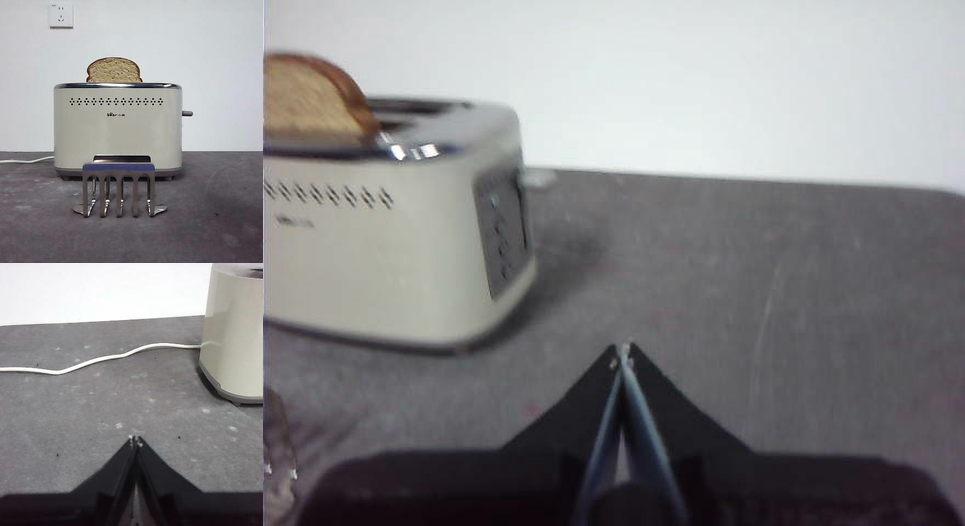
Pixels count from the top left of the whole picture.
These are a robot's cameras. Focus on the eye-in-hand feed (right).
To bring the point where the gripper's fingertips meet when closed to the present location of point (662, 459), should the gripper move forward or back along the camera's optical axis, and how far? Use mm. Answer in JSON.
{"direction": "back", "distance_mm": 43}

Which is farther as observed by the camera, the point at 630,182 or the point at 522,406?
the point at 630,182

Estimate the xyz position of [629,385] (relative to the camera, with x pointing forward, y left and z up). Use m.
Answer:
(0.110, -0.001, -0.028)

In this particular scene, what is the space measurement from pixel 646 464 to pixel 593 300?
38.9cm

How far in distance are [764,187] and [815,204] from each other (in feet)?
0.277

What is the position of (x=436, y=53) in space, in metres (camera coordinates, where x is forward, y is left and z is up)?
(0.768, 0.287, 0.321)

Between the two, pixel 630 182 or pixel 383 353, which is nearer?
pixel 383 353

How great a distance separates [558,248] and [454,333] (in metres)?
0.210

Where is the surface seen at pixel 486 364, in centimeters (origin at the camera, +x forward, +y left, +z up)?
(40.0, 11.0, -8.3)

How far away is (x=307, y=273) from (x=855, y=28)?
0.681m

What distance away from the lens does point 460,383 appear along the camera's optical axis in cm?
38.1

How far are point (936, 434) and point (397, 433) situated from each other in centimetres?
36.4

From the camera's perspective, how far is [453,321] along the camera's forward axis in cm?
38.3

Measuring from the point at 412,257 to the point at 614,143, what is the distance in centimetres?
49.4

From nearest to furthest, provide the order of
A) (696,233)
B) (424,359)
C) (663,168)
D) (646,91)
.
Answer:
(424,359)
(696,233)
(646,91)
(663,168)

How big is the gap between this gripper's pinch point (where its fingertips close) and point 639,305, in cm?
34.9

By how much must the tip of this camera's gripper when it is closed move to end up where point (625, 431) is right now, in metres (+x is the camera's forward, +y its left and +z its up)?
(-0.006, 0.000, -0.011)

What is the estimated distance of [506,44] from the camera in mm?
741

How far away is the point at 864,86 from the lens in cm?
67.8

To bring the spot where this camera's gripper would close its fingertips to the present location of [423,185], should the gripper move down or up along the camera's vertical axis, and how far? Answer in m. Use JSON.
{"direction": "up", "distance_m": 0.080}

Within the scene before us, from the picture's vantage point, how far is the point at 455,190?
341 millimetres

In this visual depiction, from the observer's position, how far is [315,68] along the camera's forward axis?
0.331m

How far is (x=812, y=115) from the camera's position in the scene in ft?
2.325

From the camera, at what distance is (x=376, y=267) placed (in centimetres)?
36.0

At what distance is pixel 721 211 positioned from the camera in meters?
0.661

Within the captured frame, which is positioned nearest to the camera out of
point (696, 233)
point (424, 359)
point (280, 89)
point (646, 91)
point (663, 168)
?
point (280, 89)

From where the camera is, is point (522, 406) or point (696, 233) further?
point (696, 233)
